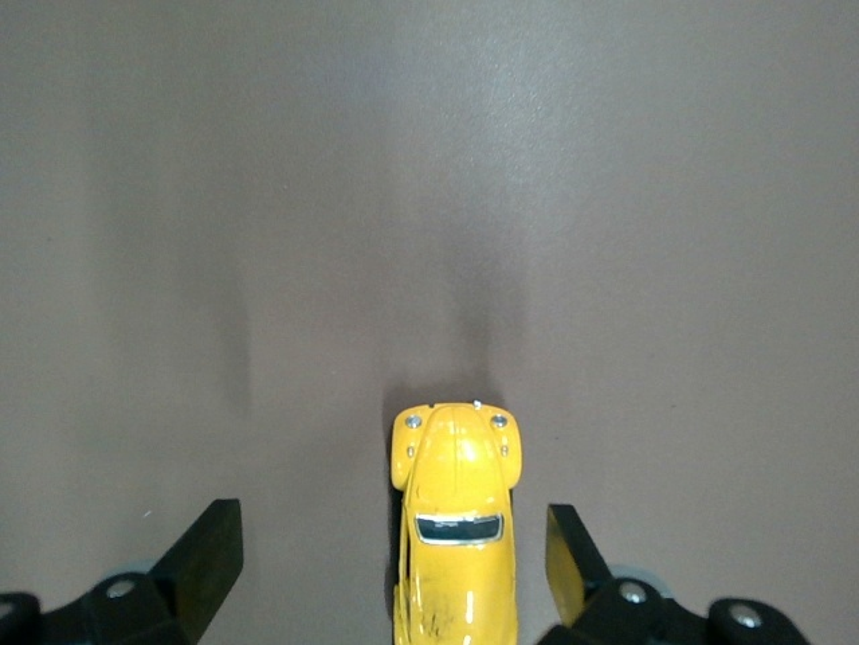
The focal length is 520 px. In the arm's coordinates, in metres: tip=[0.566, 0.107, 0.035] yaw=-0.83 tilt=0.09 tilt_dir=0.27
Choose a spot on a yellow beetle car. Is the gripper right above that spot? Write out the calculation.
Yellow beetle car: at (454, 450)
Spot straight below the gripper: (399, 502)
Offset right in the picture ≈ 0.018 m
Offset up in the picture ≈ 0.017 m
Picture right, in the arm's axes = (cos(yaw), sin(yaw)) = (cos(-0.83), sin(-0.83)) = (0.675, -0.738)
Picture up, in the arm's axes = (-sin(yaw), cos(yaw)) = (0.738, 0.675)
Move = offset right * picture right + offset up * picture up = 0.018 * (0.675, -0.738) + 0.017 * (0.738, 0.675) = (0.025, -0.002) m
New position = tip + move = (0.566, 0.107) + (0.025, -0.002) = (0.591, 0.105) m
Distance to move = sqrt(0.025^2 + (-0.002)^2) = 0.025 m
Lined up (within 0.02 m)? 0.025 >= 0.02, so no
